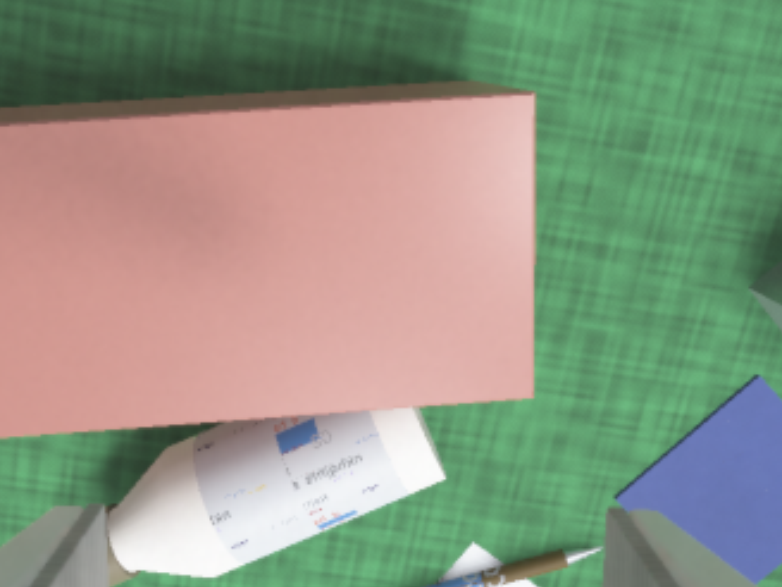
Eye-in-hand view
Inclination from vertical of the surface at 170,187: 90 deg
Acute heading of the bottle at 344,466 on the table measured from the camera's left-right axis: 23 deg
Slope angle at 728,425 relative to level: 0 deg
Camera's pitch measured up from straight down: 18 deg
